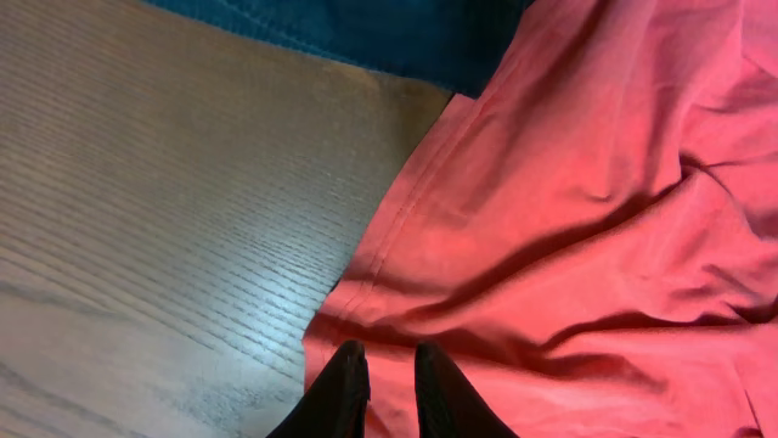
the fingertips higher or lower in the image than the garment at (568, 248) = Lower
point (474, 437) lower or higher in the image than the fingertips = Lower
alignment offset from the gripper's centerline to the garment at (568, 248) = Right by 107 millimetres, down by 48 millimetres
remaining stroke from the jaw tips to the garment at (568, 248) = 135 millimetres
